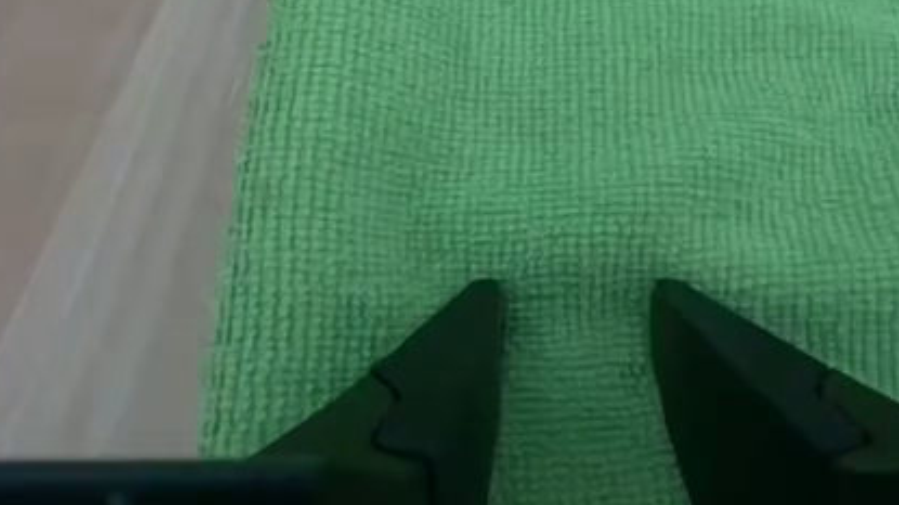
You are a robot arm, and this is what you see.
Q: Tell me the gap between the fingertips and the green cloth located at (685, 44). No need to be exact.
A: 5 cm
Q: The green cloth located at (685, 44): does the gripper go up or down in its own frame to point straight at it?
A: up
